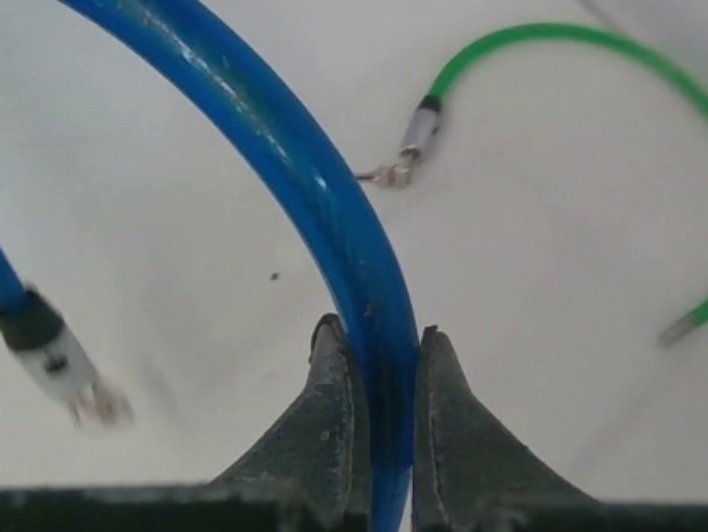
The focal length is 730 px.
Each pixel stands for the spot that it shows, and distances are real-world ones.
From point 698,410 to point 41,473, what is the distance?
0.410m

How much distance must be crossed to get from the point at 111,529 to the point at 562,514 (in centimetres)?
2.1

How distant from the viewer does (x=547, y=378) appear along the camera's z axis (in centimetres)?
47.9

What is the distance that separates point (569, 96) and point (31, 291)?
465 mm

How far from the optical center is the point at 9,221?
486 millimetres

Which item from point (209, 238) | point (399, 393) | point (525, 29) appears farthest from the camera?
point (525, 29)

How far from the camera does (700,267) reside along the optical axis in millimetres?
540

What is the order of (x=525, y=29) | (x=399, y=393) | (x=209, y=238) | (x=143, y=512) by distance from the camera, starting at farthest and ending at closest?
(x=525, y=29)
(x=209, y=238)
(x=399, y=393)
(x=143, y=512)

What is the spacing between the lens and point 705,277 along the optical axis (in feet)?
1.758

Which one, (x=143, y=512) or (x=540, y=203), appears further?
(x=540, y=203)

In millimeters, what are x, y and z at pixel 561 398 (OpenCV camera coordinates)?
(136, 87, 473)

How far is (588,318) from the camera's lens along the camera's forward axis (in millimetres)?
506

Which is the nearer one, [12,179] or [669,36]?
[12,179]

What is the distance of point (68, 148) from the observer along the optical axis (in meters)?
0.519

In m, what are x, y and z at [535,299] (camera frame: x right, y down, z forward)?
(0.128, 0.024, 0.508)

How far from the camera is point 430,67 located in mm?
605

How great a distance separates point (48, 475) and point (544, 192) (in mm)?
385

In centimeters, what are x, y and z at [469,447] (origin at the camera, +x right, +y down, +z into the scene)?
(1.4, 2.1, 8.6)

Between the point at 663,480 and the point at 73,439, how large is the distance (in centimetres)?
35.8

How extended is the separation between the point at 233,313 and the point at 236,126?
381 millimetres

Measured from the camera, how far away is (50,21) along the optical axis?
0.574 metres

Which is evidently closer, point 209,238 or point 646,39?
point 209,238

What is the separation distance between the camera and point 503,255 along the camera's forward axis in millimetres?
523
